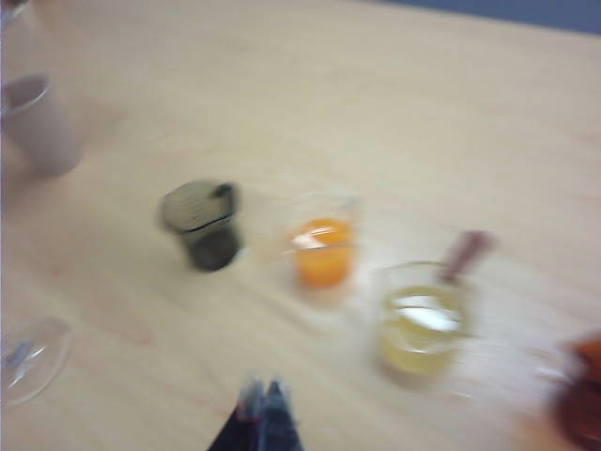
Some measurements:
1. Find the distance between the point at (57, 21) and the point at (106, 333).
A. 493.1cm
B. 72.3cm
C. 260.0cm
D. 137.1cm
B. 72.3cm
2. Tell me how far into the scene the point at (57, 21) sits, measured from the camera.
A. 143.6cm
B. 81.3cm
B. 81.3cm
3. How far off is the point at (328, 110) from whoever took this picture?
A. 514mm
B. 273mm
A. 514mm
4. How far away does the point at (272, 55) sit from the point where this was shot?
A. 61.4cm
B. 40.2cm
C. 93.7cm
A. 61.4cm
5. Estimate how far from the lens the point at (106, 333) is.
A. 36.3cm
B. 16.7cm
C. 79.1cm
A. 36.3cm
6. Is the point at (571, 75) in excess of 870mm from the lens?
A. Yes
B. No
B. No
